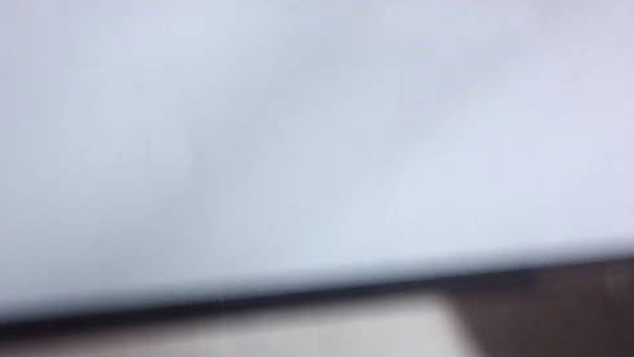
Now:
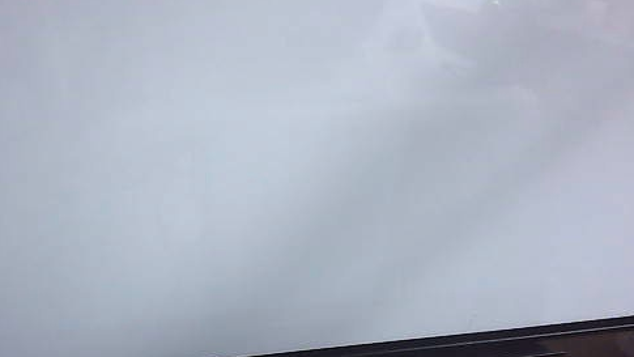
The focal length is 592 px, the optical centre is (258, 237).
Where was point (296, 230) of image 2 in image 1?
[285, 167]
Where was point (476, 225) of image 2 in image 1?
[469, 162]
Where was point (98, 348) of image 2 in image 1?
[85, 286]
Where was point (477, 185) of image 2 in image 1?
[472, 120]
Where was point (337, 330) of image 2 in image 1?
[326, 268]
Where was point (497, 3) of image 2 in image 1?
out of view
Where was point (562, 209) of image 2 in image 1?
[557, 146]
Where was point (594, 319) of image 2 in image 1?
[583, 258]
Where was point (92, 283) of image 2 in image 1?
[76, 220]
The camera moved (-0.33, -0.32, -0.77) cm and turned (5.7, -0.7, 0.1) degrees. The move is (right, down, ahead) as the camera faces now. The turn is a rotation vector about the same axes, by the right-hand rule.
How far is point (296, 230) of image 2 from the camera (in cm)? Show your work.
In image 1: (285, 167)
Lens distortion: small
With the camera's turn undone = (285, 167) rotated by (-5.7, 0.7, -0.1) degrees = (292, 226)
Shift in x = 292 − 296 = -4 px, too small to triangulate
Depth by eye ≈ 43.1 cm
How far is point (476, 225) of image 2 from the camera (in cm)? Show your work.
In image 1: (469, 162)
Lens distortion: small
With the camera's turn undone = (469, 162) rotated by (-5.7, 0.7, -0.1) degrees = (475, 221)
Shift in y = 221 − 225 = -4 px, too small to triangulate
Depth by eye ≈ 45.6 cm
